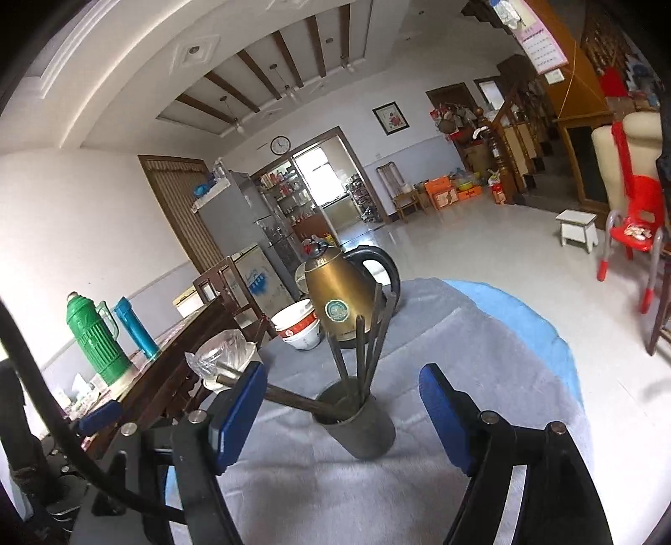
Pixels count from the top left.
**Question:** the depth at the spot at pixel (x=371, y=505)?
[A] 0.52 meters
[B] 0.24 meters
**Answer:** B

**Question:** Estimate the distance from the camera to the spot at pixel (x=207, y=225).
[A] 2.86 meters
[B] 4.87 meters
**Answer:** A

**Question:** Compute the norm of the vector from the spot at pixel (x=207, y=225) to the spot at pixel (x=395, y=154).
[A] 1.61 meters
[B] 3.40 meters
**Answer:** B

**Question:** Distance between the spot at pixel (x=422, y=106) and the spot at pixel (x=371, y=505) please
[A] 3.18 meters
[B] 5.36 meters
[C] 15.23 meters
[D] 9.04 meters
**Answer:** B

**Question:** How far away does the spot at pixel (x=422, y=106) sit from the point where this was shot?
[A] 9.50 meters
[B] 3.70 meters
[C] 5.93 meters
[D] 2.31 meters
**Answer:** B

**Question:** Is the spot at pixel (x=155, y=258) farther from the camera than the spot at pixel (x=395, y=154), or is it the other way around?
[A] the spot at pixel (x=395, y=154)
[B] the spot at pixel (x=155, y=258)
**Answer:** A

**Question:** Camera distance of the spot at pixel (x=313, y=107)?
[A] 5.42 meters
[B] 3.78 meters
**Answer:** B

